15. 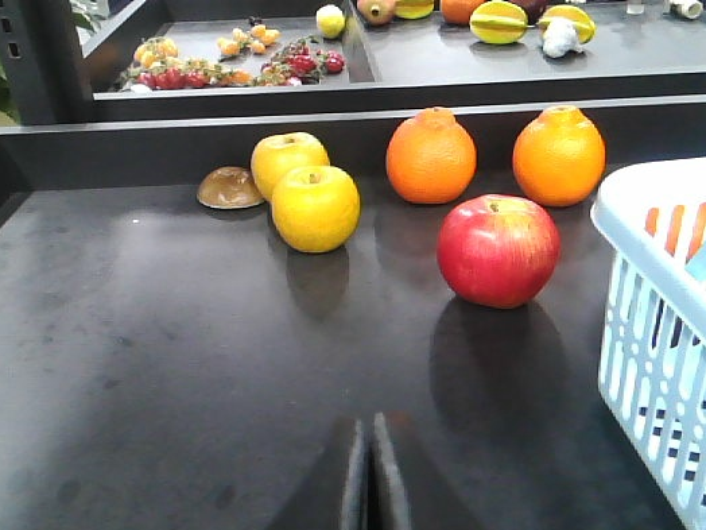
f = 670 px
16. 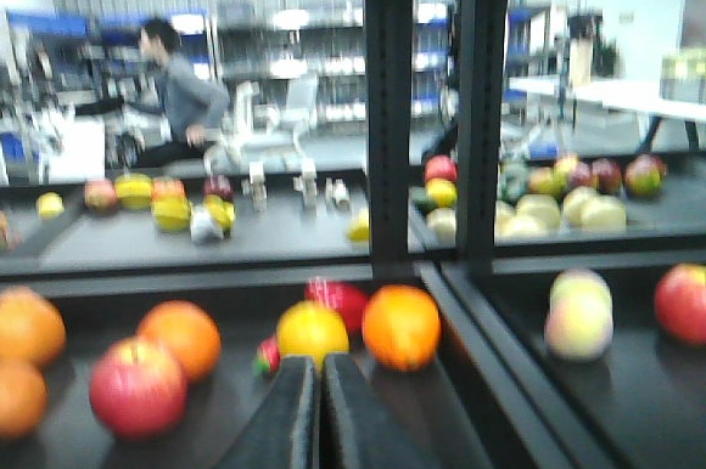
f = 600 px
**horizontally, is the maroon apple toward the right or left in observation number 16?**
left

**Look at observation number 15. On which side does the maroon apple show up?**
right

